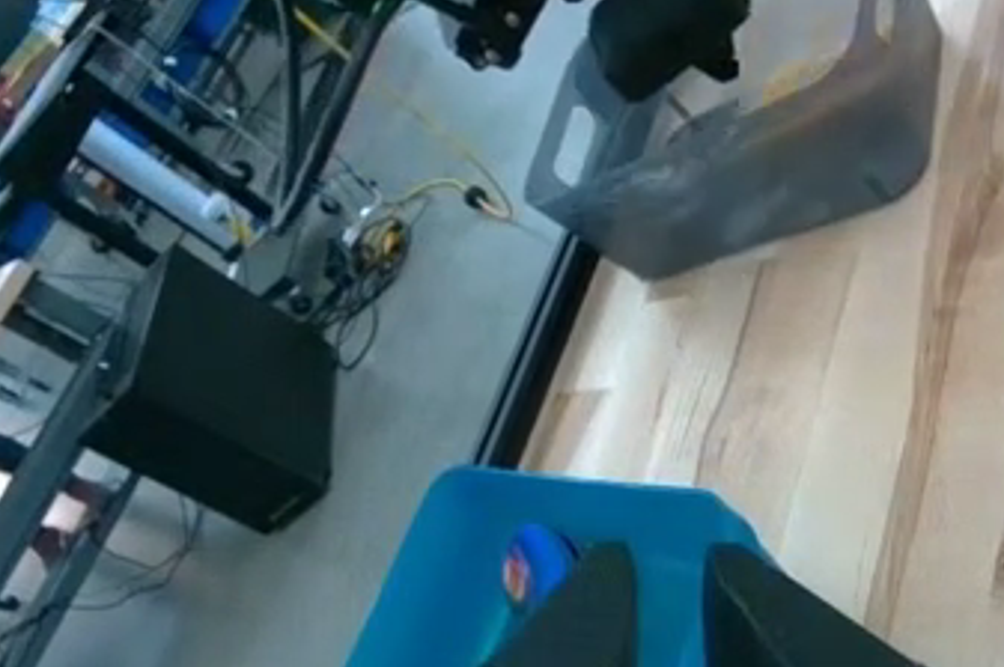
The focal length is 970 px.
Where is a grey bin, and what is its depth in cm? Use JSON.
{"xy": [701, 183], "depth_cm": 47.0}
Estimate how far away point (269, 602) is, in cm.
244.0
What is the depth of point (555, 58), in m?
2.980
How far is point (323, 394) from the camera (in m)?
2.737
